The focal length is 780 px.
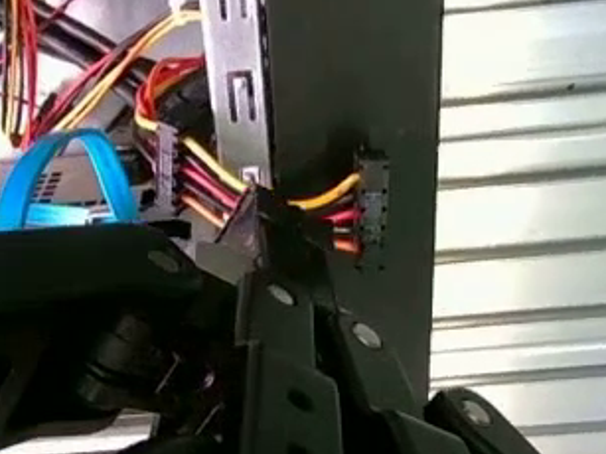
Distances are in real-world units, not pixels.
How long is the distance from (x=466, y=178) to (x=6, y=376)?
30.9 centimetres

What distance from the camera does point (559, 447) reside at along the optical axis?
0.460 meters

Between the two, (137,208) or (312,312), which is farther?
(137,208)

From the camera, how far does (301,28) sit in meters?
0.163

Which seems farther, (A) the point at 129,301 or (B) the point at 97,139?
(B) the point at 97,139

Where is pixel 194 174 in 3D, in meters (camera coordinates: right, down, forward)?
(-0.024, -0.012, 0.174)

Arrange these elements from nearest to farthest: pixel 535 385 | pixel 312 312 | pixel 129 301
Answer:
1. pixel 129 301
2. pixel 312 312
3. pixel 535 385

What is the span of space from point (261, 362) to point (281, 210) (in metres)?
0.067

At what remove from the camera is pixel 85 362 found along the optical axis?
0.343 feet

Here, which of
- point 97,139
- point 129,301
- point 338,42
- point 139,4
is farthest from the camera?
point 139,4

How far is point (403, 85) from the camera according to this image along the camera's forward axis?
0.559 feet

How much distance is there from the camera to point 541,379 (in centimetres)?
43.7

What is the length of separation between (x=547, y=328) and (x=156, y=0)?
257 millimetres

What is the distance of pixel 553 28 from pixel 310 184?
21.3cm

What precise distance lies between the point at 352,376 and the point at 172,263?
3.1 cm

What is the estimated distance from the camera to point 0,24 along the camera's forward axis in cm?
27.2

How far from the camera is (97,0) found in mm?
316

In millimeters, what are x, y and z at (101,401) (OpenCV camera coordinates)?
(-28, 24, 105)

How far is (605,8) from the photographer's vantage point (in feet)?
1.143

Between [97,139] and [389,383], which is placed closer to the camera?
[389,383]

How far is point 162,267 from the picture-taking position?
11.1cm

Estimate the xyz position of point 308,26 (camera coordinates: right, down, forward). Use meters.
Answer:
(0.001, -0.040, 0.163)

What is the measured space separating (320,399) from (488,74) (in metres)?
0.286
